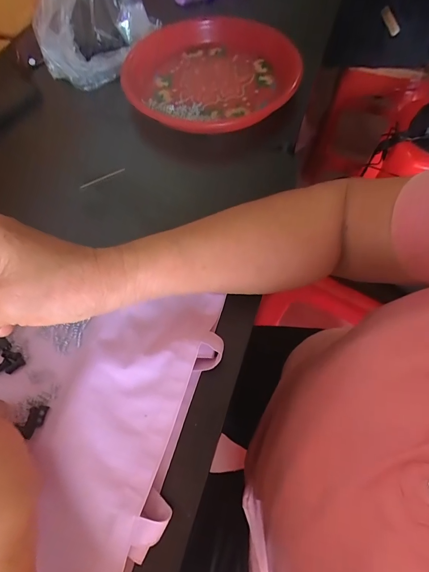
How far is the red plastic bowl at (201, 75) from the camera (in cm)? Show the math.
Edge pixels: (120, 73), (303, 72)
Real size ≈ 24.8 cm
Size in the image = √((303 − 120)² + (73 − 72)²) = 183 px
Focal length ≈ 340 px
Distance = focal length × real size ÷ size in the image = 340 × 24.8 ÷ 183 = 46.1 cm
